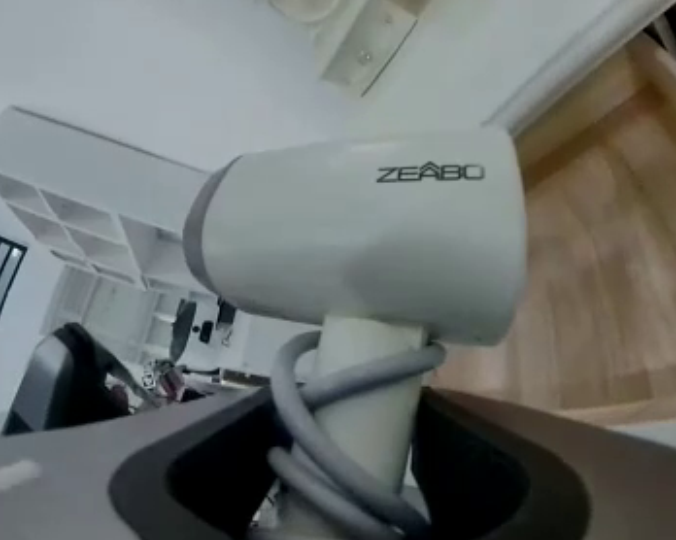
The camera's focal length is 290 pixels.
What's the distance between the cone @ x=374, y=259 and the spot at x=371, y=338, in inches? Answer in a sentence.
I don't see the cone anywhere in the frame.

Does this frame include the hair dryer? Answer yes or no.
yes

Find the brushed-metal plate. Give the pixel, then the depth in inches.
This image doesn't seem to have a brushed-metal plate in it.

